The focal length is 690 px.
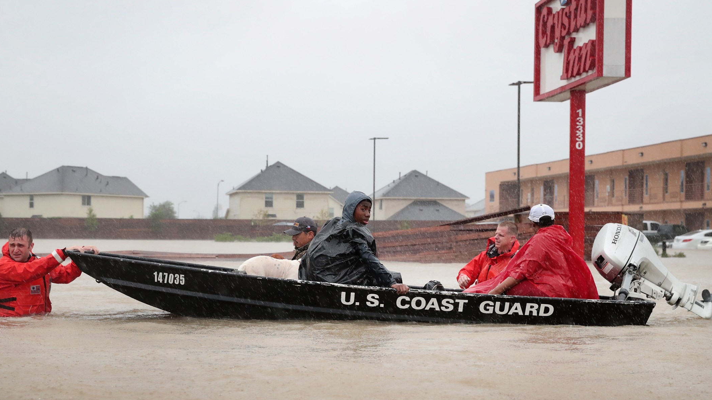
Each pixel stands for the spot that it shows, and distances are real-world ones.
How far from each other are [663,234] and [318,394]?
1515 inches

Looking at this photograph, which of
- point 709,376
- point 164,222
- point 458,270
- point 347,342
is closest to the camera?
point 709,376

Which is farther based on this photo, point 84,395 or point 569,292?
point 569,292

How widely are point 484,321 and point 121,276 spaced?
12.4ft

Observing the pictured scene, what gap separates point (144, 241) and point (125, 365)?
4161cm

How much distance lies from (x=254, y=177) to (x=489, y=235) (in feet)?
148

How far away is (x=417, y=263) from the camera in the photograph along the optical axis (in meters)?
21.1

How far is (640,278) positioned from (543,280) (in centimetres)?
120

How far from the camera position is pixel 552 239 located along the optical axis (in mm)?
6990

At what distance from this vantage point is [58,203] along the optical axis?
201ft

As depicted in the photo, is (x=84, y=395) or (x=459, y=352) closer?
(x=84, y=395)

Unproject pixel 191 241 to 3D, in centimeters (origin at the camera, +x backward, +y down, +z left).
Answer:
(-4728, 287, 1135)

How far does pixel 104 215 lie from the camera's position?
208 ft

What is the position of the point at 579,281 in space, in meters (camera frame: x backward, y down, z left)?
(-7.27, 0.85, -2.32)

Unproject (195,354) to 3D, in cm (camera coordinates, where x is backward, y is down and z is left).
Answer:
(-494, 112, 116)

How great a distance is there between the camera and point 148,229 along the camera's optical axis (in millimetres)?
50250

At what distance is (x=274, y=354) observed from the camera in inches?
196

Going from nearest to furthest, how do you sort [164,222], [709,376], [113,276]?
[709,376] → [113,276] → [164,222]

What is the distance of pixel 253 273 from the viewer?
7.38m

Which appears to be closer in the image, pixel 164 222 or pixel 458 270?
pixel 458 270

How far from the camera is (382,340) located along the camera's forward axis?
19.1ft

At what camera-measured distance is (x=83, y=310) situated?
27.8 feet

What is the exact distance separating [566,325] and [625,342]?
110 centimetres
